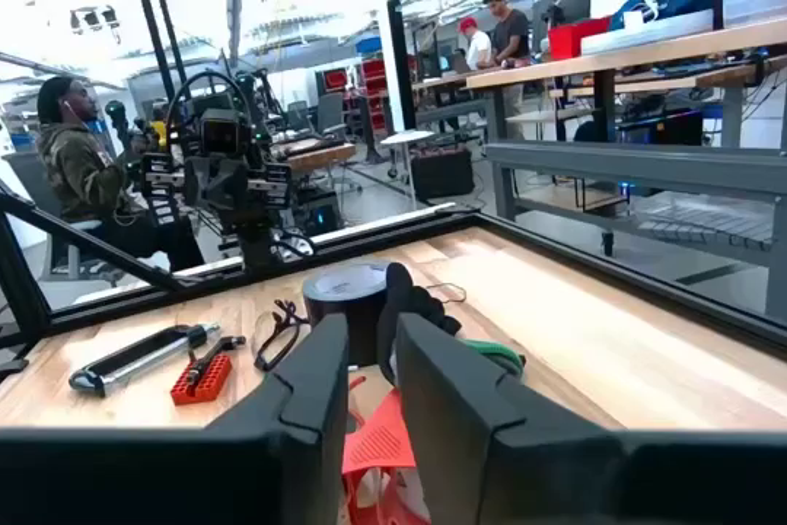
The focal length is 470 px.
tool tip to the spool (centimeters) = 33.3
